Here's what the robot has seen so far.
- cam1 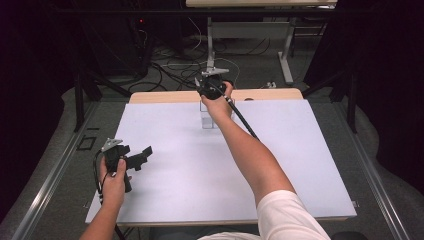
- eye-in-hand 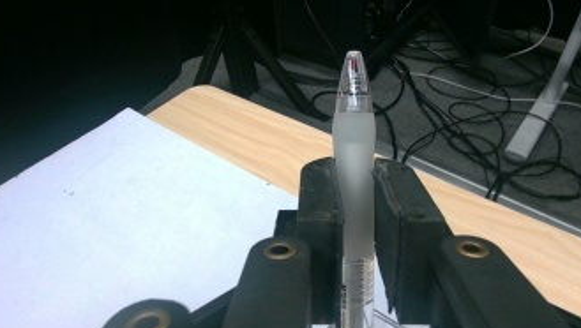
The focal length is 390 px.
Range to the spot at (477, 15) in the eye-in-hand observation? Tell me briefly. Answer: Maybe 1.3 m.
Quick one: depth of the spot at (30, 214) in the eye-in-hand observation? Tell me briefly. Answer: Looks like 0.3 m.
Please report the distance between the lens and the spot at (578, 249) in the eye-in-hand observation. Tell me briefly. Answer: 0.3 m.
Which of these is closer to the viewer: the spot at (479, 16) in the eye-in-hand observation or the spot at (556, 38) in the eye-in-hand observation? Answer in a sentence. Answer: Pretty sure it's the spot at (479, 16) in the eye-in-hand observation.
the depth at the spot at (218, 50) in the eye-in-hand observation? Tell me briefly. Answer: 1.4 m or so.
